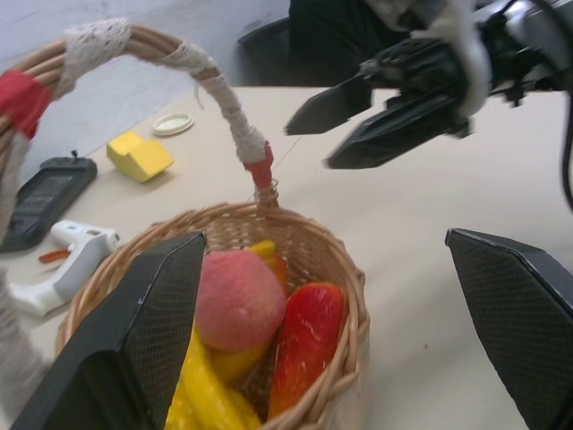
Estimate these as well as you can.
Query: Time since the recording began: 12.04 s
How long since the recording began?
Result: It has been 12.04 s since the recording began.
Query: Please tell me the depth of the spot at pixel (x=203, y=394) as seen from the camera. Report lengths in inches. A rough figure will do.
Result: 9
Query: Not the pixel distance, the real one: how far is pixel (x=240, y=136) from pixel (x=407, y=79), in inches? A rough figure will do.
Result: 4
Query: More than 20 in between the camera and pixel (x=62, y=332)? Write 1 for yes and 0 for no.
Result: 0
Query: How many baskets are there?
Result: There is one basket.
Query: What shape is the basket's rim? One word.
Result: Round
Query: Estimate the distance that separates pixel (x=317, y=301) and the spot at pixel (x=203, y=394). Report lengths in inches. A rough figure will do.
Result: 4
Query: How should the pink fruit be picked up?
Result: Grip it gently around its sides and lift it straight up out of the basket.
